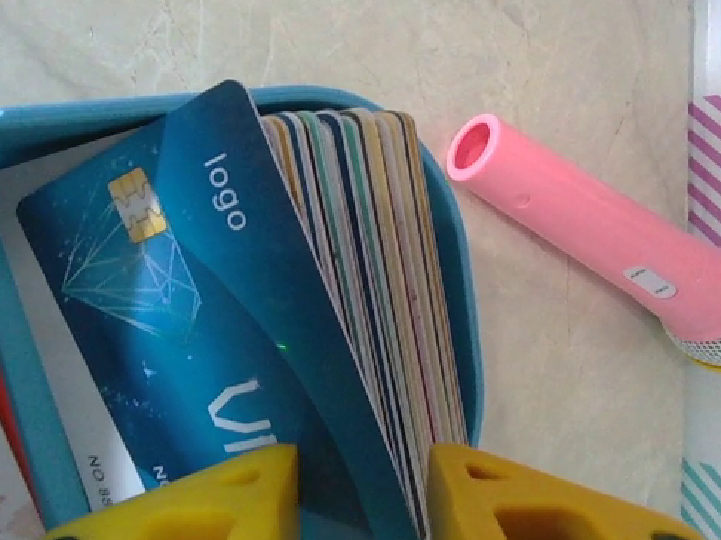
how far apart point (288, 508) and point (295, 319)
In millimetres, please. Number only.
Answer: 27
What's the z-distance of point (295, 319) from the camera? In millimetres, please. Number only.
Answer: 89
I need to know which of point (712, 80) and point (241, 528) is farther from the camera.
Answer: point (712, 80)
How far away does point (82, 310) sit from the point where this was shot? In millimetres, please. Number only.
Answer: 104
